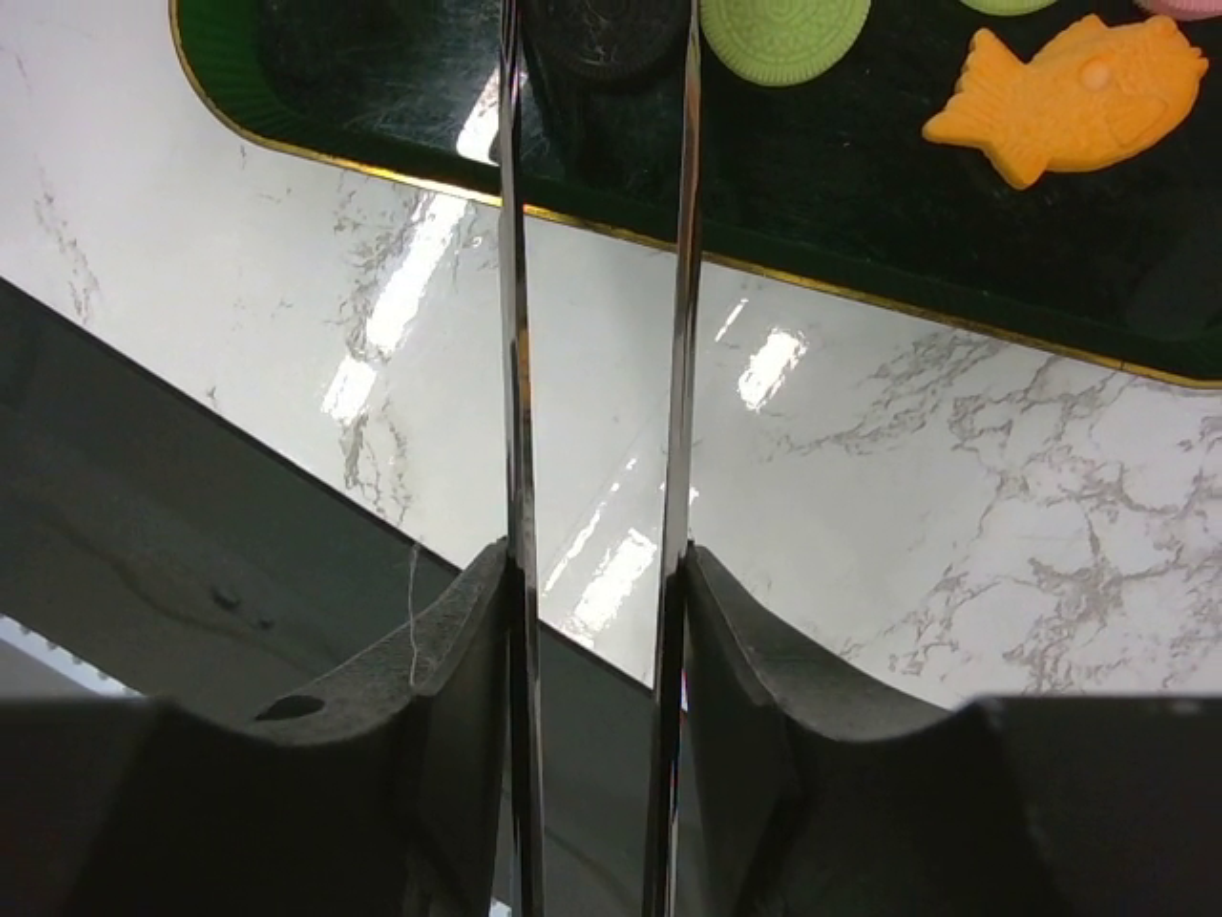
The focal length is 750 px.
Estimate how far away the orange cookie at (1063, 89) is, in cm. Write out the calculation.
Actual span ≈ 3.3 cm
Endpoints: (1057, 37), (1074, 170)
Span in the image = √((1074 - 1057)² + (170 - 37)²) = 134 px
Distance = focal length × actual span / span in the image = 750 × 3.3 / 134 = 18.5 cm
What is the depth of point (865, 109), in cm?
20.2
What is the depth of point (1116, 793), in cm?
3.1
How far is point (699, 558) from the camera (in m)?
0.132
